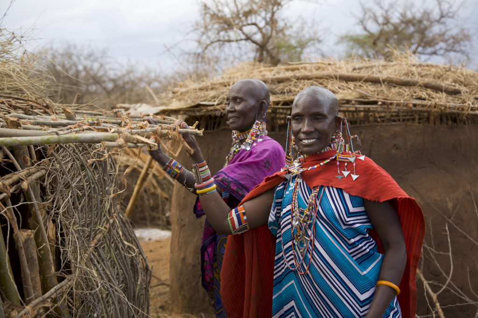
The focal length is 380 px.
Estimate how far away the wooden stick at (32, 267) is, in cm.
191.5
